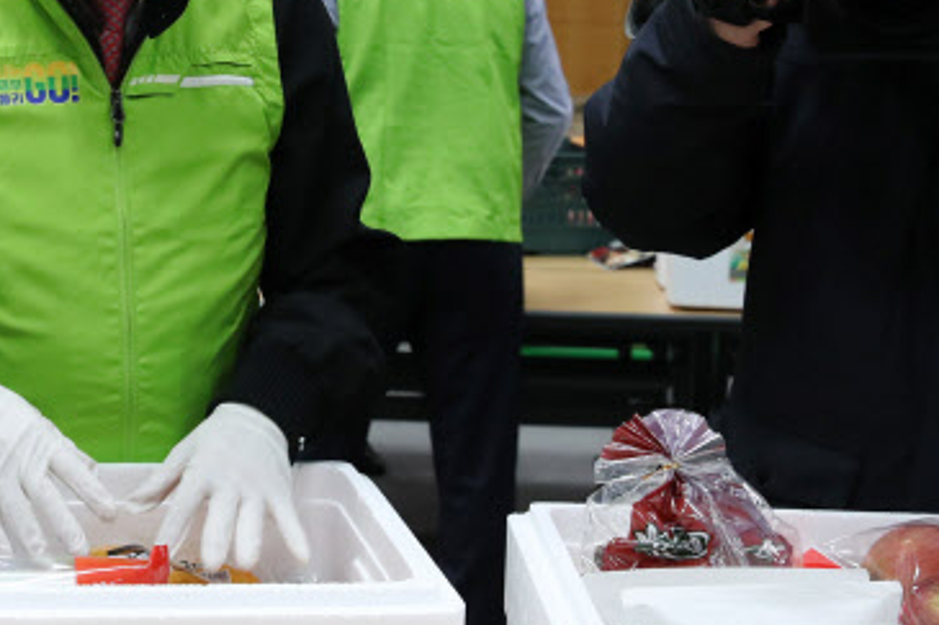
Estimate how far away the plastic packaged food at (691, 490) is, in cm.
105.1
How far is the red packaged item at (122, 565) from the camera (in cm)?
97.4
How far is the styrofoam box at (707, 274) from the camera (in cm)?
354.9
